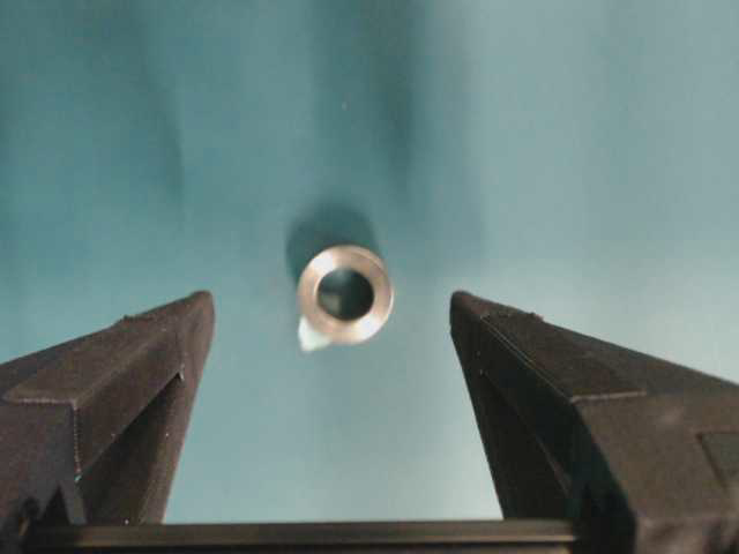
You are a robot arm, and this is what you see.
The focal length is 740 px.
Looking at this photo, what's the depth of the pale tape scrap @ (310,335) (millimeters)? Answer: 192 millimetres
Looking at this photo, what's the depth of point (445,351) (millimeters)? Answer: 193 millimetres
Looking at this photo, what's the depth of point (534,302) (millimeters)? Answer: 190 millimetres
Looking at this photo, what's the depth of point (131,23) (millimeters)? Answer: 178 millimetres
